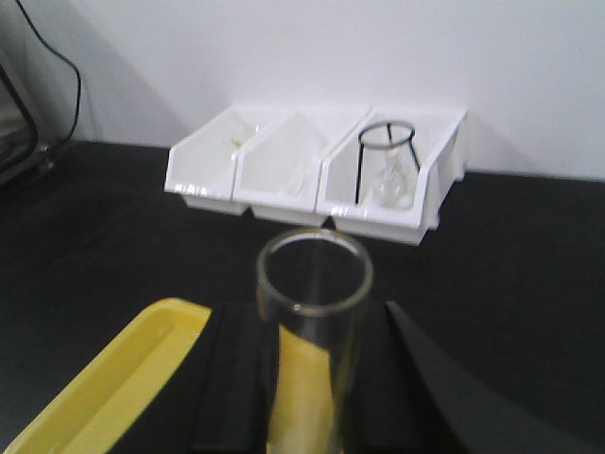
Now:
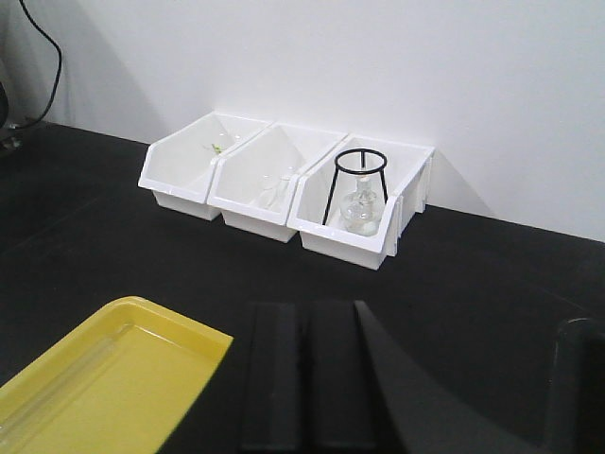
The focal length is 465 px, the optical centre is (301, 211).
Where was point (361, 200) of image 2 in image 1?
[392, 174]
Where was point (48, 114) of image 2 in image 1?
[76, 132]
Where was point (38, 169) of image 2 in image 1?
[70, 187]
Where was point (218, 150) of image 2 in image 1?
[239, 144]
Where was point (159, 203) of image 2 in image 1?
[187, 205]
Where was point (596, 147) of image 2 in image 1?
out of view
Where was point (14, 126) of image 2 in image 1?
[45, 148]
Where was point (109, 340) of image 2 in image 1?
[150, 345]
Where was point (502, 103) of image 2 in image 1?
[534, 49]
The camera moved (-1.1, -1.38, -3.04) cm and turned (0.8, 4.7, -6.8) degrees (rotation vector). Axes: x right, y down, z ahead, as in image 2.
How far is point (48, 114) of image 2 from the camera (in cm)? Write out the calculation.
Same point in image 1: (76, 132)
Lens distortion: small
Corrected for the turn = (76, 132) rotated by (-0.8, -4.7, 6.8) degrees = (39, 106)
Disparity in x = 39 − 48 = -9 px, too small to triangulate
Estimated depth ≈ 130.8 cm
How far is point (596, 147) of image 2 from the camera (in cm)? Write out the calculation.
Same point in image 1: out of view, so can't triangulate
Estimated depth ≈ 66.3 cm
